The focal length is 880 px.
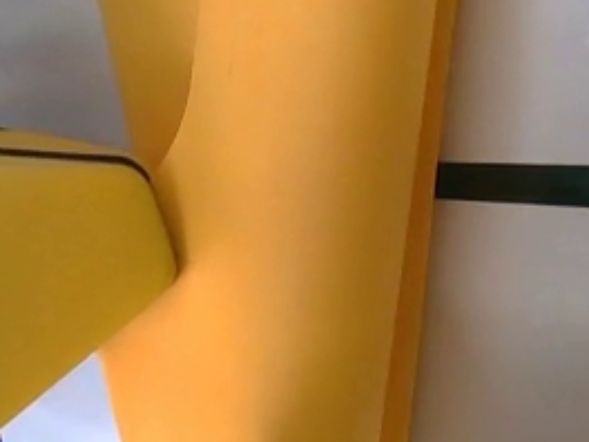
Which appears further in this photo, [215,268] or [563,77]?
[215,268]

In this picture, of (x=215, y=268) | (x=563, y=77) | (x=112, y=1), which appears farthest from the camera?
(x=112, y=1)

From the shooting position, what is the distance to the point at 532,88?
0.269 feet

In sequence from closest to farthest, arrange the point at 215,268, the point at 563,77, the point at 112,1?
the point at 563,77 → the point at 215,268 → the point at 112,1

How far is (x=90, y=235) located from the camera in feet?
0.319

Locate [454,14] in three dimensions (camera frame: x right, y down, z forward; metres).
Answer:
(0.016, -0.021, 0.087)

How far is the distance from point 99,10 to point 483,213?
7.3cm

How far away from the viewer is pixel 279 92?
89mm

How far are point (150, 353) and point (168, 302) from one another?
0.012 m

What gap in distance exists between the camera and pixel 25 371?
92 millimetres

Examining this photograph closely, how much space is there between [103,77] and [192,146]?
0.044 m

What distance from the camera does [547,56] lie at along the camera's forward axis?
8.0cm

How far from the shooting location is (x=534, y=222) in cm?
8.5

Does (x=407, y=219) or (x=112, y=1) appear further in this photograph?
(x=112, y=1)

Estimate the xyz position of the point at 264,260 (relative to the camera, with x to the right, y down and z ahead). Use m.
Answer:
(-0.003, 0.004, 0.096)

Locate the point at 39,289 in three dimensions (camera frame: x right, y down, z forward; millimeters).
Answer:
(-26, 7, 94)

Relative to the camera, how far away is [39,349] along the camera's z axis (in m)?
0.093

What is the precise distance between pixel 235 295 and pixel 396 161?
1.04 inches

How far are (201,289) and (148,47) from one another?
38 mm

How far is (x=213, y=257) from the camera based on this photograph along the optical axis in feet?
0.338

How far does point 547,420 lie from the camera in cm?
8.9

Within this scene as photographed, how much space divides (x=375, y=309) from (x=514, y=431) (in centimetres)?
2.0

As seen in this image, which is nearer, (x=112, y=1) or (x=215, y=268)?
(x=215, y=268)
